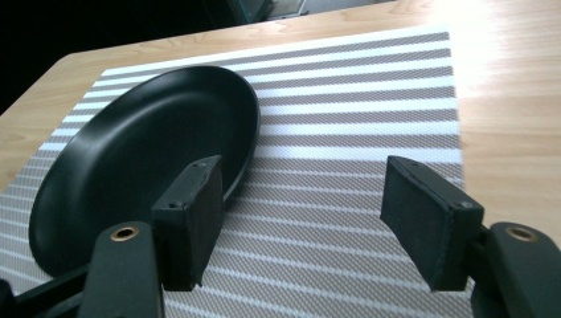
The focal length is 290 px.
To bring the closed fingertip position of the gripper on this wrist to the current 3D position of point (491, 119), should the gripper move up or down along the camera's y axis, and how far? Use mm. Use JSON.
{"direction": "up", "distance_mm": 32}

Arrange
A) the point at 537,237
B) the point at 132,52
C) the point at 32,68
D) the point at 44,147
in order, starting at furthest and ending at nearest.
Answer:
the point at 32,68 → the point at 132,52 → the point at 44,147 → the point at 537,237

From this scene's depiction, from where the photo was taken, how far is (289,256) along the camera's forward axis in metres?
0.175

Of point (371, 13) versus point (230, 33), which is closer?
point (371, 13)

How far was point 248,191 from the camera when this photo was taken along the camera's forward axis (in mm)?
214

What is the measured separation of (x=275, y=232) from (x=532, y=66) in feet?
0.689

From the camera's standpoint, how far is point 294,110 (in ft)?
0.818

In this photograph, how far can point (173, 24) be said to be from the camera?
4.329ft

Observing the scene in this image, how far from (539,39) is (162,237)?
281 mm

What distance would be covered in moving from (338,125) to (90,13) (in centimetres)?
136.4

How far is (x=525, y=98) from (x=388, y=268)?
0.474 feet

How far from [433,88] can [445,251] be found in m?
0.180

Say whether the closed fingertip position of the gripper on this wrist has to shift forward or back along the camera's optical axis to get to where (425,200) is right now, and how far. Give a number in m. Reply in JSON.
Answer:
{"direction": "back", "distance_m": 0.037}

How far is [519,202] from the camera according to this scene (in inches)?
6.00

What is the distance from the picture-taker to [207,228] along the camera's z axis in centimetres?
8.2

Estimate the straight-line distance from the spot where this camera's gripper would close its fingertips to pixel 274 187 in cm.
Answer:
9.9

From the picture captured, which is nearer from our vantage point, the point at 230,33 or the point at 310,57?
the point at 310,57

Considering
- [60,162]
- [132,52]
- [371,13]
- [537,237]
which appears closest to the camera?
[537,237]

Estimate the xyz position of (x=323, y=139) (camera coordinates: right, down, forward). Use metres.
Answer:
(0.033, -0.014, 0.220)

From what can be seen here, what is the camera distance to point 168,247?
2.78 inches

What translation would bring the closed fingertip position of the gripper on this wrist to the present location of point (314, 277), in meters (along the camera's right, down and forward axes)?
(0.011, 0.061, 0.051)

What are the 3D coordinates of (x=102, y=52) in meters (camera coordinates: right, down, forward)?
(-0.301, -0.180, 0.484)

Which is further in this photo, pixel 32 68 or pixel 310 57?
pixel 32 68

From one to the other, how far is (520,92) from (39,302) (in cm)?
25.9

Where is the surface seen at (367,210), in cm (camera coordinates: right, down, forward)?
(5.4, 3.2, 17.7)

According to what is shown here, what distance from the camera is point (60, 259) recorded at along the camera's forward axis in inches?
8.14

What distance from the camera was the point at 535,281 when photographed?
0.052 meters
